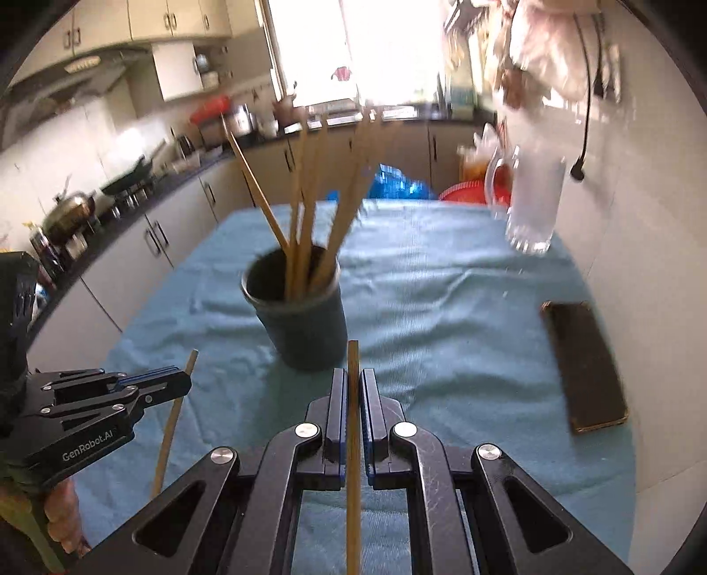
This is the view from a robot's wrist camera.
Along the camera's viewing axis, the spot at pixel [280, 428] is 22.3 cm out.
Along the camera's viewing axis, the spot at pixel [572, 287] is 27.9 cm out.
Along the camera's viewing axis, the spot at pixel [218, 133] is 123.2 cm out.
